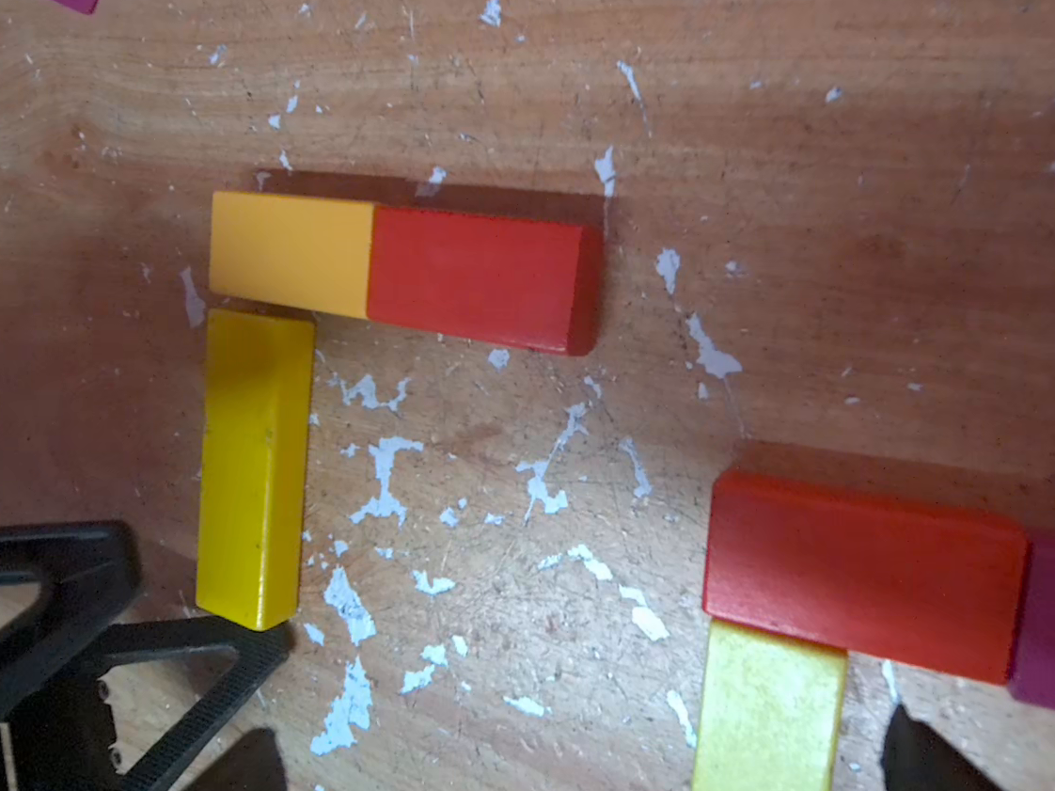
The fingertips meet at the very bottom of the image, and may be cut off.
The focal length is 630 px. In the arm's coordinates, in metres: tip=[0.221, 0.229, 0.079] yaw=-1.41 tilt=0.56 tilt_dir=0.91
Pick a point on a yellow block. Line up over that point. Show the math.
Yellow block: pixel (253, 466)
Spot straight below the gripper: (696, 605)
Offset right in the picture ~ -0.134 m
Offset up in the picture ~ 0.025 m
Picture right, in the arm's axes = (cos(yaw), sin(yaw)) = (cos(-1.41), sin(-1.41)) = (0.160, -0.987)
Picture up, in the arm's axes = (-sin(yaw), cos(yaw)) = (0.987, 0.160)
Move = offset right * picture right + offset up * picture up = -0.134 * (0.160, -0.987) + 0.025 * (0.987, 0.160) = (0.003, 0.136) m
Target = tip + move = (0.221, 0.229) + (0.003, 0.136) = (0.224, 0.365) m
Length of the move = sqrt(0.003**2 + 0.136**2) = 0.136 m
Already lined up (within 0.02 m)? 0.136 >= 0.02, so no
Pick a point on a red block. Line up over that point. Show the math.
Red block: pixel (480, 278)
Spot straight below the gripper: (696, 605)
Offset right in the picture ~ -0.052 m
Offset up in the picture ~ 0.074 m
Picture right, in the arm's axes = (cos(yaw), sin(yaw)) = (cos(-1.41), sin(-1.41)) = (0.160, -0.987)
Picture up, in the arm's axes = (-sin(yaw), cos(yaw)) = (0.987, 0.160)
Move = offset right * picture right + offset up * picture up = -0.052 * (0.160, -0.987) + 0.074 * (0.987, 0.160) = (0.065, 0.063) m
Target = tip + move = (0.221, 0.229) + (0.065, 0.063) = (0.286, 0.292) m
Length of the move = sqrt(0.065**2 + 0.063**2) = 0.091 m
Already lined up (within 0.02 m)? 0.091 >= 0.02, so no
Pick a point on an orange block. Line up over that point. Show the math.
Orange block: pixel (291, 251)
Spot straight below the gripper: (696, 605)
Offset right in the picture ~ -0.115 m
Offset up in the picture ~ 0.084 m
Picture right, in the arm's axes = (cos(yaw), sin(yaw)) = (cos(-1.41), sin(-1.41)) = (0.160, -0.987)
Picture up, in the arm's axes = (-sin(yaw), cos(yaw)) = (0.987, 0.160)
Move = offset right * picture right + offset up * picture up = -0.115 * (0.160, -0.987) + 0.084 * (0.987, 0.160) = (0.065, 0.127) m
Target = tip + move = (0.221, 0.229) + (0.065, 0.127) = (0.286, 0.356) m
Length of the move = sqrt(0.065**2 + 0.127**2) = 0.143 m
Already lined up (within 0.02 m)? 0.143 >= 0.02, so no
